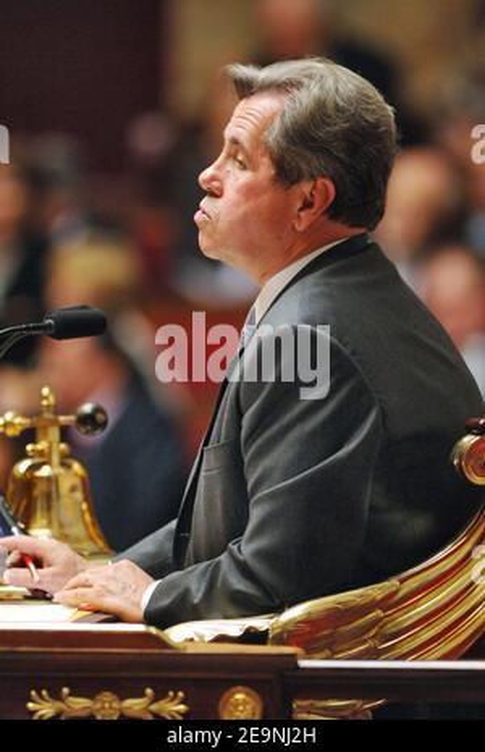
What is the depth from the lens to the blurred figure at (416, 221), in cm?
1021.1
